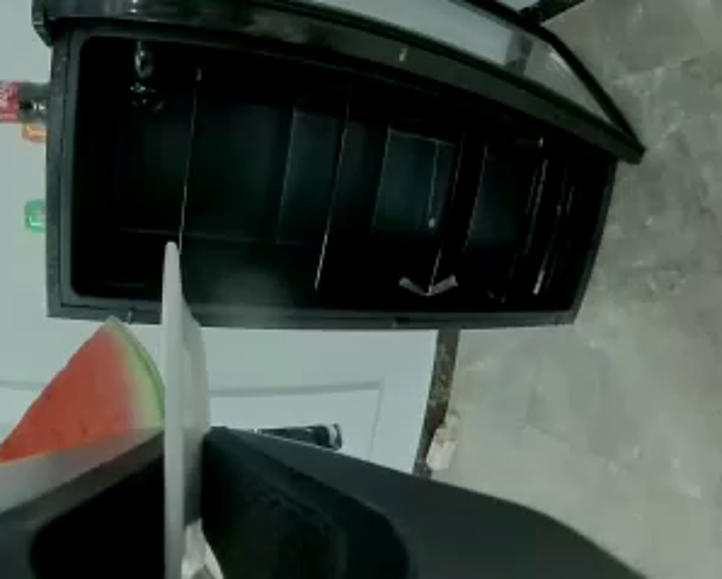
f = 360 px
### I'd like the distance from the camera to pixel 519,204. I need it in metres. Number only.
0.901

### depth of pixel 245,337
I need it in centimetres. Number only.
87.6

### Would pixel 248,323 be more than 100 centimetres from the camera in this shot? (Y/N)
N

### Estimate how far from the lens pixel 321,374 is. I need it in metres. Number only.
1.015

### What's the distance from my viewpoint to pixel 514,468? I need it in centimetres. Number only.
107.0

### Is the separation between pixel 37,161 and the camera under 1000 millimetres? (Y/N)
Y

